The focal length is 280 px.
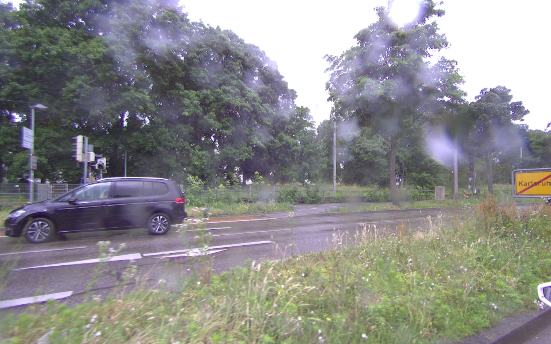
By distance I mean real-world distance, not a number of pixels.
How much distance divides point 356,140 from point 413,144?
1024 centimetres

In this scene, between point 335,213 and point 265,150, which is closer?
point 335,213

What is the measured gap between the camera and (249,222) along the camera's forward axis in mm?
14154

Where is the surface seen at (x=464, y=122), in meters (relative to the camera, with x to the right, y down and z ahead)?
(15.89, -4.21, 24.04)

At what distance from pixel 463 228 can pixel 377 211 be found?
10.1m

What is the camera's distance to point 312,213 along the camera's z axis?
14050 mm

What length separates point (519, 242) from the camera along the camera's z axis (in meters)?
4.67

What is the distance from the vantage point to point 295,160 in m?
34.5

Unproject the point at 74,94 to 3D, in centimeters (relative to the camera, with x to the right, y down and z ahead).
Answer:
(-1501, -565, 2092)

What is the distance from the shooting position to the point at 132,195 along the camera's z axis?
8059mm

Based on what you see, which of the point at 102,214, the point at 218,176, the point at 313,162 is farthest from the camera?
the point at 313,162

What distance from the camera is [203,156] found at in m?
25.4

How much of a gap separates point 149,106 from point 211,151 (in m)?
7.63

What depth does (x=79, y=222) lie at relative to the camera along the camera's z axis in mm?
7434

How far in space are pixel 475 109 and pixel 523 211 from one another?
66.2 ft

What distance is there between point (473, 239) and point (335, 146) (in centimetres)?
3585

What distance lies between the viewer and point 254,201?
15.3 meters

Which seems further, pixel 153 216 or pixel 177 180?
pixel 177 180

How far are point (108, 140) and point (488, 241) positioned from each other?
24382 mm

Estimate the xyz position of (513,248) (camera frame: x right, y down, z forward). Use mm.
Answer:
(3882, 1175, 4655)

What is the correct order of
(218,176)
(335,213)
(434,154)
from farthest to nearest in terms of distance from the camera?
1. (434,154)
2. (218,176)
3. (335,213)

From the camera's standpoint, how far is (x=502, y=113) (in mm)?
25413
